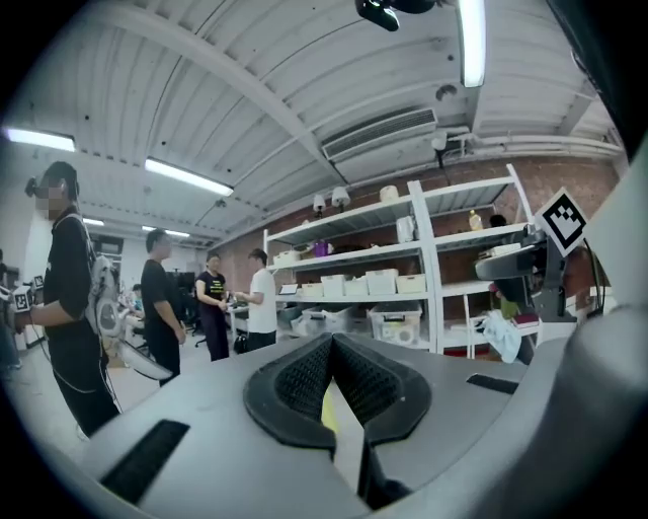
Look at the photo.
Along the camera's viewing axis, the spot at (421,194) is 1.168m out.
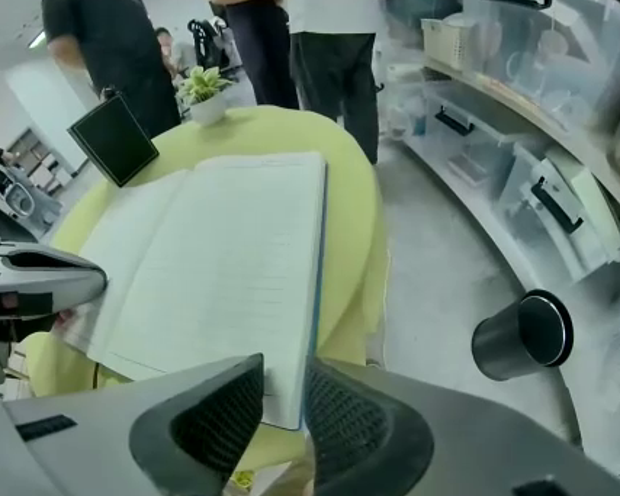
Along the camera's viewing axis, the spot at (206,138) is 0.293m out.
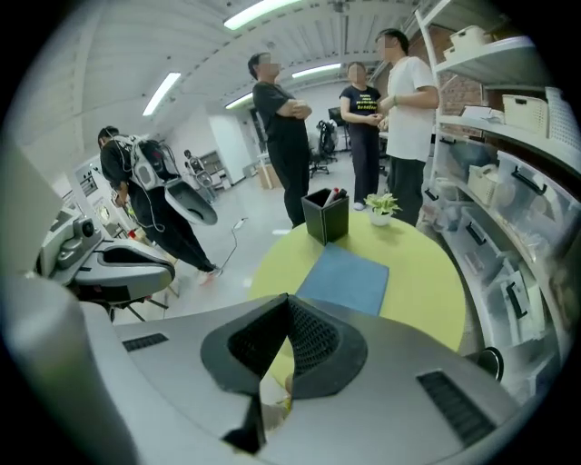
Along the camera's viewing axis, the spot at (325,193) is 0.375m out.
